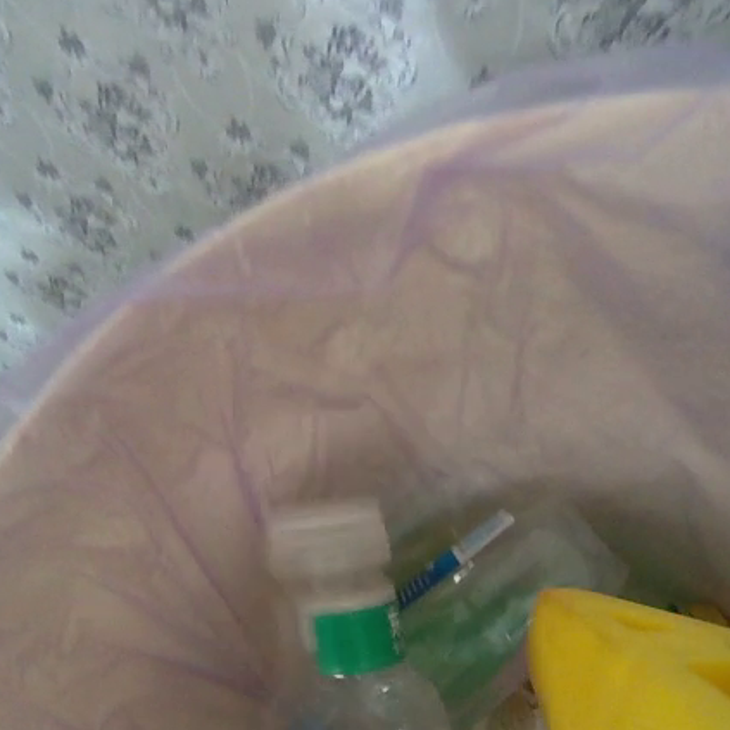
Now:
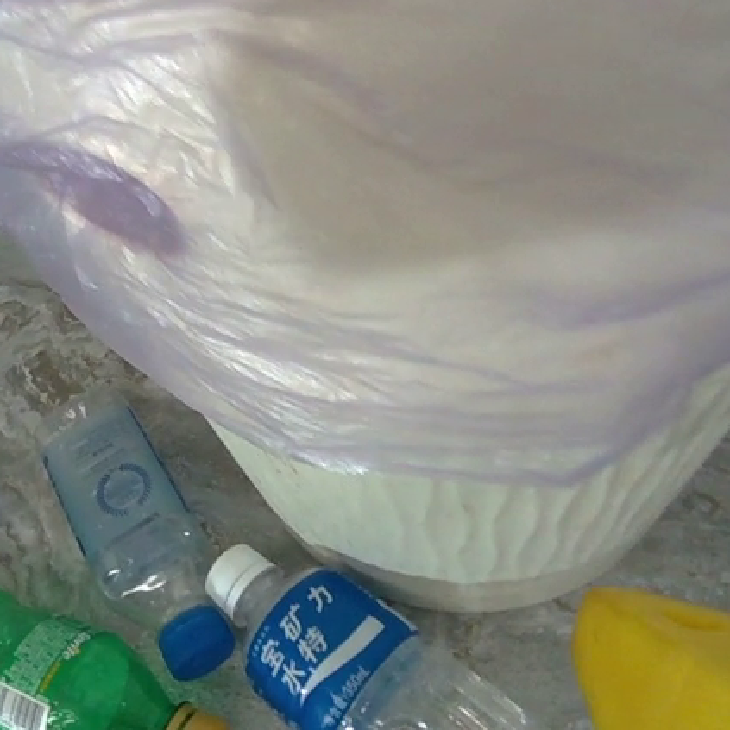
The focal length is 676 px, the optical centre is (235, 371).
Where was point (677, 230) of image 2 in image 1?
out of view
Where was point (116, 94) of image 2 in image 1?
out of view
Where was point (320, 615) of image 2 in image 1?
out of view
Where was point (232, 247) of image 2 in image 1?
out of view
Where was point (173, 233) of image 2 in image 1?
out of view
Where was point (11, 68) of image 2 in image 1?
out of view
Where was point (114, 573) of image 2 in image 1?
out of view
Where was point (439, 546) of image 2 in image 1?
out of view
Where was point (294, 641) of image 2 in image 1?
out of view
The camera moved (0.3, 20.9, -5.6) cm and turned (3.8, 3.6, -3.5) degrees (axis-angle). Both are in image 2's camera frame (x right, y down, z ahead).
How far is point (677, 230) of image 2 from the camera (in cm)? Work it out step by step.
Same point in image 1: out of view, so can't triangulate
Depth ≈ 9.5 cm
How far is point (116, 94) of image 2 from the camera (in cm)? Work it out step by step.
Same point in image 1: out of view, so can't triangulate
Depth ≈ 9.7 cm
